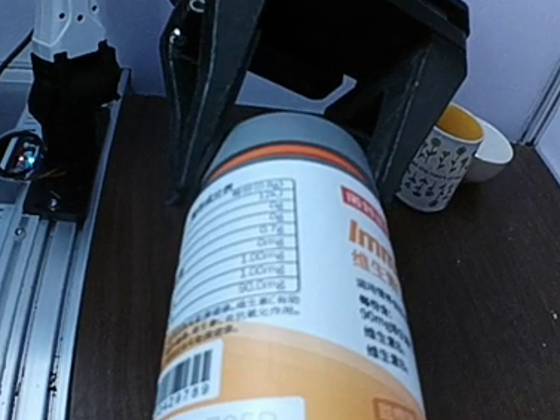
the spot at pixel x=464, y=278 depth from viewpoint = 553 mm
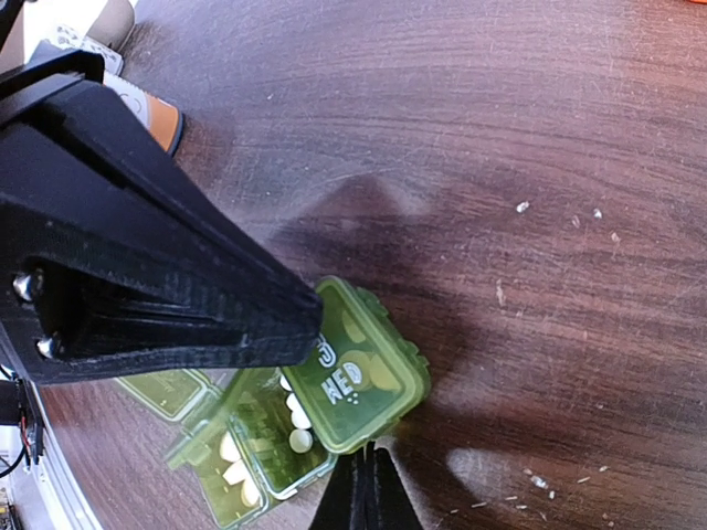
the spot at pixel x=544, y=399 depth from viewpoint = 84 mm
